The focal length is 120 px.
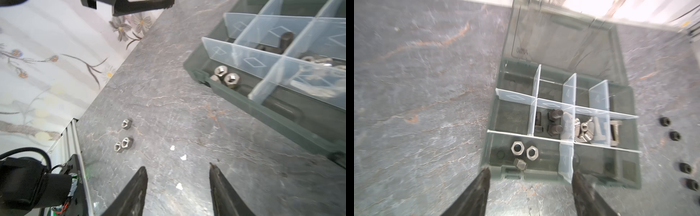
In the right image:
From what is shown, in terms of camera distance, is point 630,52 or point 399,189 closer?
point 399,189

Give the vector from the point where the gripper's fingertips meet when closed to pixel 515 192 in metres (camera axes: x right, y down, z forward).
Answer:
(-0.028, 0.102, 0.133)

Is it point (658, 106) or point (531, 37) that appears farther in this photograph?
point (658, 106)

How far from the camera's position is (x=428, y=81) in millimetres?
240

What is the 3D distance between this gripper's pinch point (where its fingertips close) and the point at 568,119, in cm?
15.6

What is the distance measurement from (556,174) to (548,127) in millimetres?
89

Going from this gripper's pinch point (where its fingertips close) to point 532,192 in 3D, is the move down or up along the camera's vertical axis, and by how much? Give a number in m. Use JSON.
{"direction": "down", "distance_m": 0.105}

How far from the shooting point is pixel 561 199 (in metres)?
0.240

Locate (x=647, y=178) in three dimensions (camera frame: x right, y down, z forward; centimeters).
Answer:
(27.9, 16.2, 28.8)

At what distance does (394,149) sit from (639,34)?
2.236ft

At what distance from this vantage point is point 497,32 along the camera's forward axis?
0.292 metres

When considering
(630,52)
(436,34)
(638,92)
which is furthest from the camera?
(630,52)

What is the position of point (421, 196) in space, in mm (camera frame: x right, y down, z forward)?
(-182, 140, 200)

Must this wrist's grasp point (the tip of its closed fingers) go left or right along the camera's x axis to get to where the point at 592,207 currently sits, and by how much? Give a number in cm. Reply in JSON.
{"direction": "right", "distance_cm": 3.2}

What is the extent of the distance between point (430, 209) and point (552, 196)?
0.695 ft

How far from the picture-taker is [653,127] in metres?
0.324

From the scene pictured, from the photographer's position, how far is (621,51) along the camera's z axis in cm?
35.8

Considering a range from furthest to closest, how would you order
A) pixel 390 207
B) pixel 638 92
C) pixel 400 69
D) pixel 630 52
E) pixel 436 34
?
pixel 630 52
pixel 638 92
pixel 436 34
pixel 400 69
pixel 390 207

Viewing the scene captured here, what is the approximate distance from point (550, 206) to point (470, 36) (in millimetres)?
377

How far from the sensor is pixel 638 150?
239 millimetres

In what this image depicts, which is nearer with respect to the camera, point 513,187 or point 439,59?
point 513,187

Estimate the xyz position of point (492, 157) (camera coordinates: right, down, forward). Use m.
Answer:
(-0.074, 0.090, 0.229)

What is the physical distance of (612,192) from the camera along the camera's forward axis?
0.867ft

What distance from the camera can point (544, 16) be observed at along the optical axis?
0.328 metres

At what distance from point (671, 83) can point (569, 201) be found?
454mm

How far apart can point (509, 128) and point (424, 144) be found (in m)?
0.151

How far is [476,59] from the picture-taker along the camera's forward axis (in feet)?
0.878
